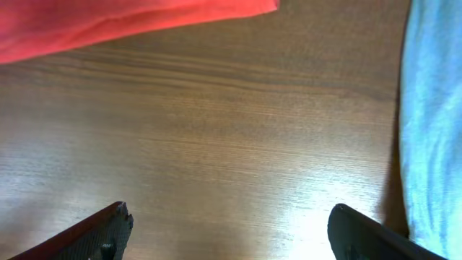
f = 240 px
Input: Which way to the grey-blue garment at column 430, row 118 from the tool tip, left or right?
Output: Right, as far as I can tell.
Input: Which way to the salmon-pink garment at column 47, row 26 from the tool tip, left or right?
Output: Left, as far as I can tell.
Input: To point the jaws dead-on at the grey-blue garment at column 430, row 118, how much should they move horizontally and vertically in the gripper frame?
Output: Move 22.7cm right and 2.6cm down.
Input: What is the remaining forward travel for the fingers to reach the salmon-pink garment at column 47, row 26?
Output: Around 23.0cm forward.
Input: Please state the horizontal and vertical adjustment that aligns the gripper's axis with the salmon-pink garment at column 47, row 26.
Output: Shift 21.9cm left and 6.8cm up.
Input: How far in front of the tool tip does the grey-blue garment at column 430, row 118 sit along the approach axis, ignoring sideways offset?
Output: 17.3cm ahead.
